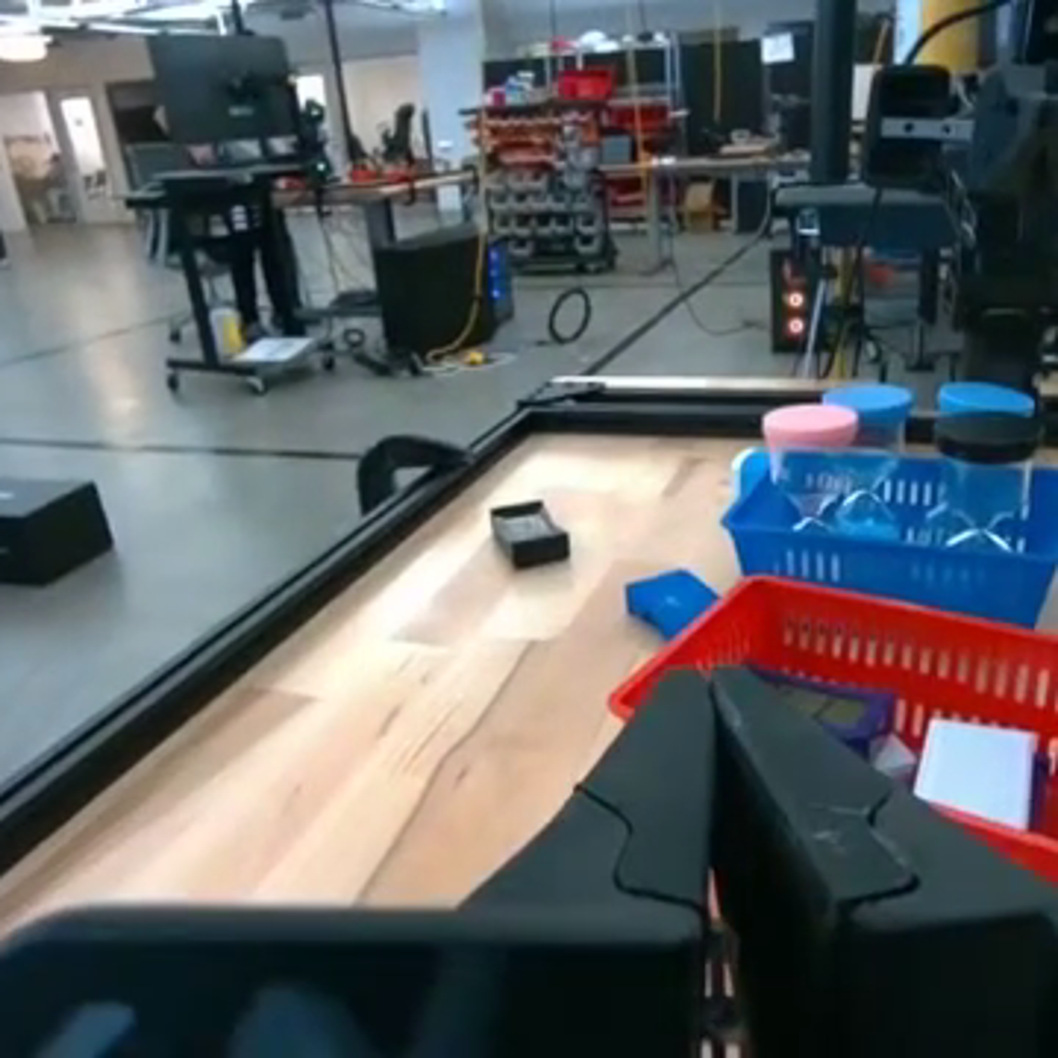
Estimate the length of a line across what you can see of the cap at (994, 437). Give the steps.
Real span ≈ 4.3 cm
Opposite edges: (936, 437), (1041, 437)
Span in the image = 1041 - 936 = 105 px
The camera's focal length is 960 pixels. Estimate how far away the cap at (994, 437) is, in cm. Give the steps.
Distance = focal length × real span / span in the image = 960 × 4.3 / 105 = 39.3 cm
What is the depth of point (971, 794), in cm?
29.6
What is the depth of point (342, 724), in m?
0.417
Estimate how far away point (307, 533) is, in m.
2.803
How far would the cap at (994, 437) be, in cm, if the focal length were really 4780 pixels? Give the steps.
Distance = focal length × real span / span in the image = 4780 × 4.3 / 105 = 195.8 cm
